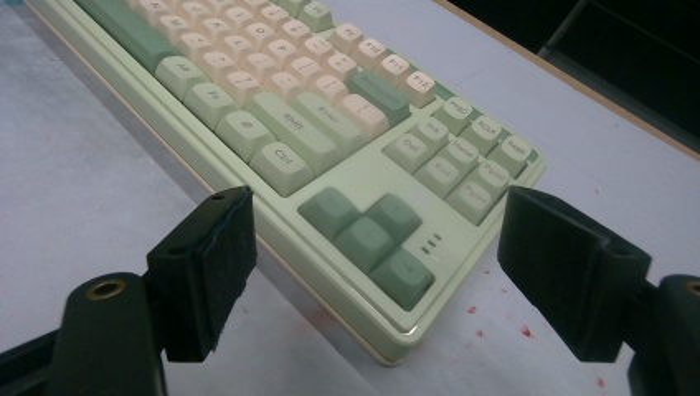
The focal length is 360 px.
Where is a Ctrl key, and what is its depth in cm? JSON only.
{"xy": [278, 164], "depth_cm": 14.7}
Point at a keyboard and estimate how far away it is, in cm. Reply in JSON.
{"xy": [293, 109], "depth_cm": 17.6}
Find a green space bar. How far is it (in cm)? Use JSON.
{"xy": [119, 20], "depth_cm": 17.9}
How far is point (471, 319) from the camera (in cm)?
16.0
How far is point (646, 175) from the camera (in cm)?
30.1
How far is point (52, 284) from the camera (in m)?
0.120
